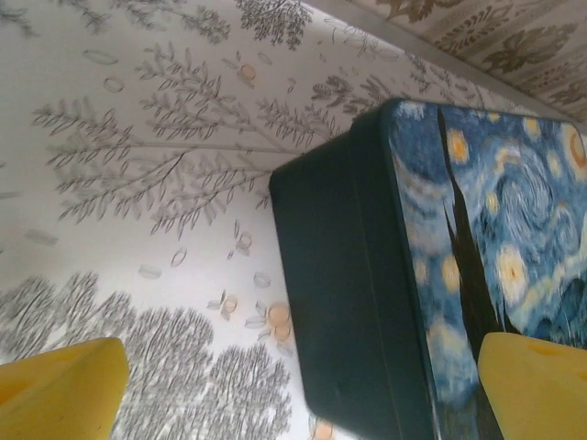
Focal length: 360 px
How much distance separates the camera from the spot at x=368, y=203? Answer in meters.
Estimated at 0.116 m.

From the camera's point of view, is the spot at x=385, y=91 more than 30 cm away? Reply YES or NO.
NO

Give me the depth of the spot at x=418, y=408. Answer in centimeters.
It's about 10.8 cm away.

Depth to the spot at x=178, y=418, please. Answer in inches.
Estimated at 5.3 in.

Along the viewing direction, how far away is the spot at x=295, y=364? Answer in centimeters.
About 16.5 cm.

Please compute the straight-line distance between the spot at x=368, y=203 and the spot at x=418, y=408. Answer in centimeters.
Just about 6.5 cm.

